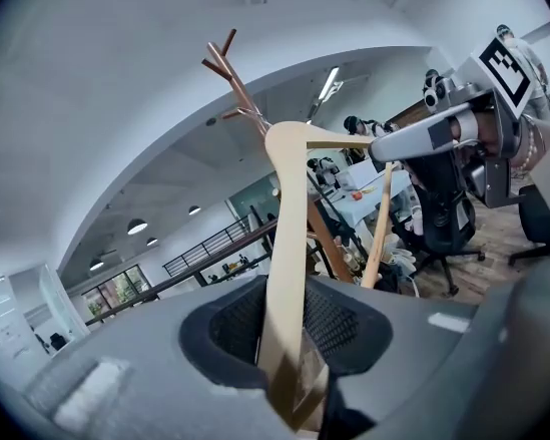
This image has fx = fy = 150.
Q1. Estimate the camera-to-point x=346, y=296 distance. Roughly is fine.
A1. 78 millimetres

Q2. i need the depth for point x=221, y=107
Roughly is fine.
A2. 1088 millimetres

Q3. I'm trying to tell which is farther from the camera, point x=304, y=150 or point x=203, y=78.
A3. point x=203, y=78

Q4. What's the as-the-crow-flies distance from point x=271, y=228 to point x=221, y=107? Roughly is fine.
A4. 1158 millimetres

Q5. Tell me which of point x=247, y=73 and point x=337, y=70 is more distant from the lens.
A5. point x=337, y=70

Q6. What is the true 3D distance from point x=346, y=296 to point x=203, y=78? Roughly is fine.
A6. 1682 millimetres

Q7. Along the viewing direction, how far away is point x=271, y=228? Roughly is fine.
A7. 1248 millimetres

